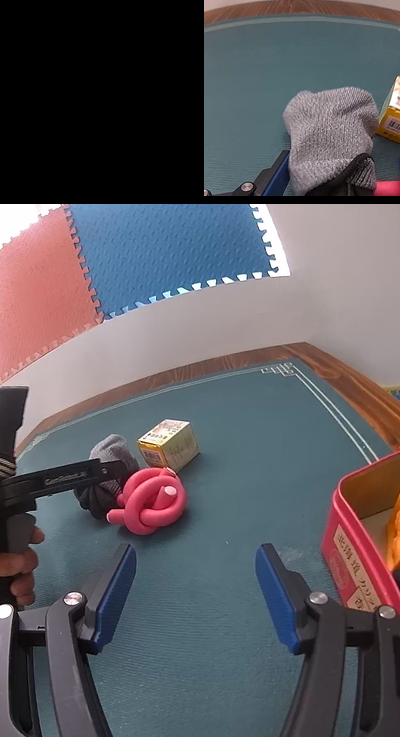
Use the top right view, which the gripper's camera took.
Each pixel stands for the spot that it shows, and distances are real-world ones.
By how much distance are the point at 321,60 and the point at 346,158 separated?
0.181 meters

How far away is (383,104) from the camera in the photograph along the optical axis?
176mm

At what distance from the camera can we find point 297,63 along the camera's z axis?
0.242m

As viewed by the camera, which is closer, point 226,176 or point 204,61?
point 226,176

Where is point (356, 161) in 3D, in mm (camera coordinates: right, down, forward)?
(30, 37, 89)

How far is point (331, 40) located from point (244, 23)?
0.718ft

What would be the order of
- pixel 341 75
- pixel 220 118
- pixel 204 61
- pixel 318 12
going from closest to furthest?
pixel 220 118, pixel 341 75, pixel 204 61, pixel 318 12

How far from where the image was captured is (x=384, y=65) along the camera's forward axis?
0.245 metres

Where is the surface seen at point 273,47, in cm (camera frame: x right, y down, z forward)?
(-5.1, -8.5, 27.5)

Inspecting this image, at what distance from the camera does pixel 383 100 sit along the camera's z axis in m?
0.192

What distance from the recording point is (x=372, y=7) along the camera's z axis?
20.13 inches

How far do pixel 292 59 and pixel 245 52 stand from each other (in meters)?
0.085

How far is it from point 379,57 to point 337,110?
19.6 cm

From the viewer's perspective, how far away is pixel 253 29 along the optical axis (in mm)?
331

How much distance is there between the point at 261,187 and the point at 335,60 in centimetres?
21.3

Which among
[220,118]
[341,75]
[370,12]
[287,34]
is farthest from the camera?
[370,12]

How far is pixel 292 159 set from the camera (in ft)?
0.345

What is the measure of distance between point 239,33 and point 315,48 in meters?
0.172

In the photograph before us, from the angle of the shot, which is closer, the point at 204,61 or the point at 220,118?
the point at 220,118

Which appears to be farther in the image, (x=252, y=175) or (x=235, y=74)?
(x=235, y=74)

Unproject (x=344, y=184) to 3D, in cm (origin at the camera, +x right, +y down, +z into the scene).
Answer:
(2.3, 5.2, 9.1)

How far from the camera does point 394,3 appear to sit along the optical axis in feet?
1.730

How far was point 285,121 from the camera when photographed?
0.139 m
